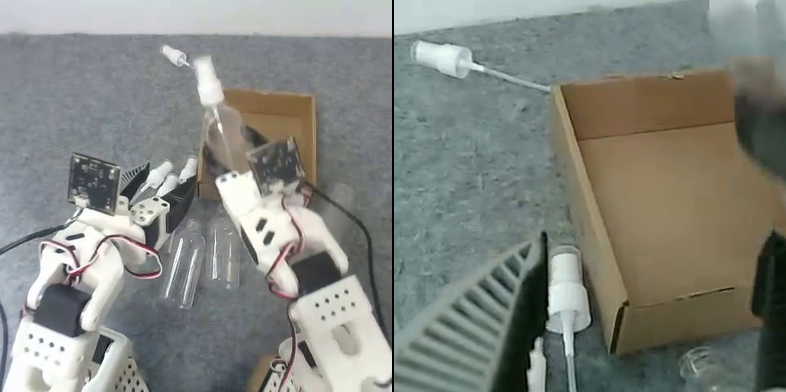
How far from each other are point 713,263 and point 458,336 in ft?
0.924

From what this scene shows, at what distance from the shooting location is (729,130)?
1.445 feet

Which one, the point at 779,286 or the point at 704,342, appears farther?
the point at 704,342

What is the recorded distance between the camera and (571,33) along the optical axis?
0.558 m

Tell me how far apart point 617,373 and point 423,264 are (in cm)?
13.4

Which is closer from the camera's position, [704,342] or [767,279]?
[767,279]

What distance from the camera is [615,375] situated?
29.6cm

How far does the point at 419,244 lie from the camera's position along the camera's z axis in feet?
1.175

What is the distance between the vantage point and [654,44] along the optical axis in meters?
0.563

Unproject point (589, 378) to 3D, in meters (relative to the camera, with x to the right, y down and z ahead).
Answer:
(0.000, 0.093, 0.295)

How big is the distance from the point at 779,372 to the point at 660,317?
0.208 m

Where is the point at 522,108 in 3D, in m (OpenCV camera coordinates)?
(-0.056, -0.072, 0.469)

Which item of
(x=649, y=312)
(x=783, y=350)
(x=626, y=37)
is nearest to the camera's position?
(x=783, y=350)

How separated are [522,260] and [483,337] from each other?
2.6 centimetres

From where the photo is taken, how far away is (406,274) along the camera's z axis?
341mm

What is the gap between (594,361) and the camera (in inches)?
11.85

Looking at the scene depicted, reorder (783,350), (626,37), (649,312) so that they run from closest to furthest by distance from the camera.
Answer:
(783,350)
(649,312)
(626,37)

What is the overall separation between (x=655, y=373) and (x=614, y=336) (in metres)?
0.030

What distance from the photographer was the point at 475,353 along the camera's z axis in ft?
0.304

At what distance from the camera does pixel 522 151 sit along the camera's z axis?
43.5 cm

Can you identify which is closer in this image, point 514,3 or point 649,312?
point 649,312

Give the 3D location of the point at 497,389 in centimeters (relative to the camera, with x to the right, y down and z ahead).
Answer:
(-1.4, 2.9, 8.8)

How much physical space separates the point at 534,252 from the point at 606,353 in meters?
0.195
